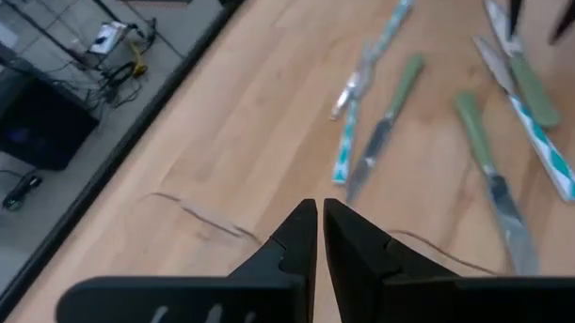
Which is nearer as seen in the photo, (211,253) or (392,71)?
(211,253)

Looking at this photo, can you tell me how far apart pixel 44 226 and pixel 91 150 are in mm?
613

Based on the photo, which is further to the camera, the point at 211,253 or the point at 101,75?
the point at 101,75

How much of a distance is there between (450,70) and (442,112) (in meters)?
0.063

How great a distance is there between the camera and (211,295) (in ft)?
0.115

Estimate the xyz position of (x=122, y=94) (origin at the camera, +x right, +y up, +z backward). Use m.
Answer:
(-1.408, 0.576, -2.601)

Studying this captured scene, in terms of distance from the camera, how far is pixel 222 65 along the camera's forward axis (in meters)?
0.558

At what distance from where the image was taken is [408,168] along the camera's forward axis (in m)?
0.320

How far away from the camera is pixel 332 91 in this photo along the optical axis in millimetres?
418

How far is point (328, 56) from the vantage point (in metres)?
0.459

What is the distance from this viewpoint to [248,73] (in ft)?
1.687

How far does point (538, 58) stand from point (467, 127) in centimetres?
11.7

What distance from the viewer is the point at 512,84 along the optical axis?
1.056ft

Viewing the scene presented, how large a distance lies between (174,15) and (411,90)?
323.2 cm

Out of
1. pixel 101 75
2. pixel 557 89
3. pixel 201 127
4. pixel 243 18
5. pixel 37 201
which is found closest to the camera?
pixel 557 89

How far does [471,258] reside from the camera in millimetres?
258

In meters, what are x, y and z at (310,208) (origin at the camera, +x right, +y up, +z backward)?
(0.007, -0.015, -0.094)

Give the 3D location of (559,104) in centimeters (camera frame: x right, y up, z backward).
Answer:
(26.6, 5.6, -29.5)

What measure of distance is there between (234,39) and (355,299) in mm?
595

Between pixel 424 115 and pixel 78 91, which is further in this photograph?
pixel 78 91

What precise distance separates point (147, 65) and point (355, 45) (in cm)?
270.8

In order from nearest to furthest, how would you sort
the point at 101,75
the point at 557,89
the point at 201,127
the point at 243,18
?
the point at 557,89 < the point at 201,127 < the point at 243,18 < the point at 101,75

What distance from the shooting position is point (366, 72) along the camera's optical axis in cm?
41.1
